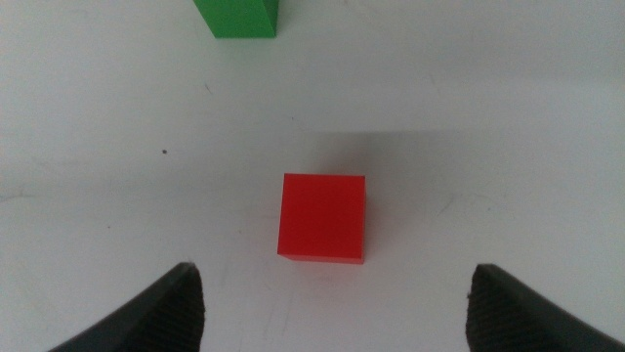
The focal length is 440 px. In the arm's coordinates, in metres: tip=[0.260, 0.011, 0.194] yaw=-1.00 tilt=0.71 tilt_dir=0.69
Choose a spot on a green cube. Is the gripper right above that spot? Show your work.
Green cube: pixel (239, 19)
Spot straight below the gripper: (350, 324)
Error right in the image ≈ -0.074 m
Error up in the image ≈ 0.214 m
Image right, in the arm's axes = (cos(yaw), sin(yaw)) = (cos(-1.00), sin(-1.00)) = (0.540, -0.841)
Image up, in the arm's axes = (-sin(yaw), cos(yaw)) = (0.841, 0.540)
Move = error right × image right + error up × image up = -0.074 × (0.540, -0.841) + 0.214 × (0.841, 0.540) = (0.140, 0.178) m
Target = tip + move = (0.260, 0.011) + (0.140, 0.178) = (0.400, 0.189) m
Distance to move = √(0.140² + 0.178²) = 0.226 m
Lined up (within 0.02 m)? 0.226 ≥ 0.02, so no
